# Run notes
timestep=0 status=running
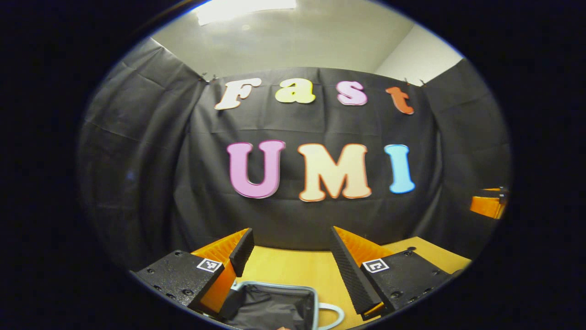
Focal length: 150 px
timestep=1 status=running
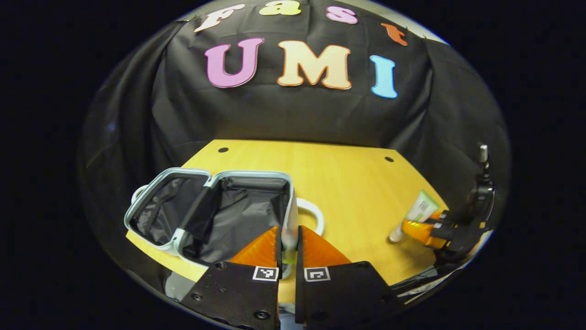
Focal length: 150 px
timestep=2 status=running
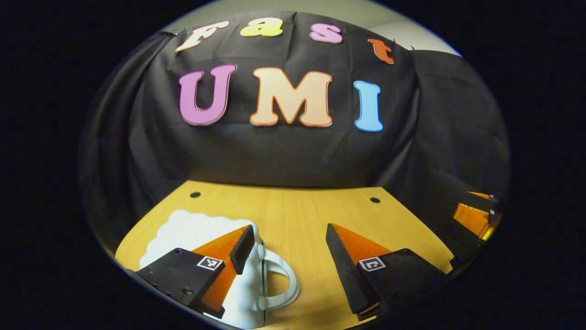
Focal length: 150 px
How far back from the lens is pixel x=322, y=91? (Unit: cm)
53.9
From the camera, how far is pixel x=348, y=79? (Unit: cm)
51.4
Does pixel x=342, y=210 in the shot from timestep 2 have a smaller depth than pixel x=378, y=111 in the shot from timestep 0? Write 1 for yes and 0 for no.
1
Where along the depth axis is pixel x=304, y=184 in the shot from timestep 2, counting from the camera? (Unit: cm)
73.3
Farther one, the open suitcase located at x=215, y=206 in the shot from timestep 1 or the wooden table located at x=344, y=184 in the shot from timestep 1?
wooden table
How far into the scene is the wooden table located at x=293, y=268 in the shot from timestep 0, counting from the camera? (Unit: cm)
48.0
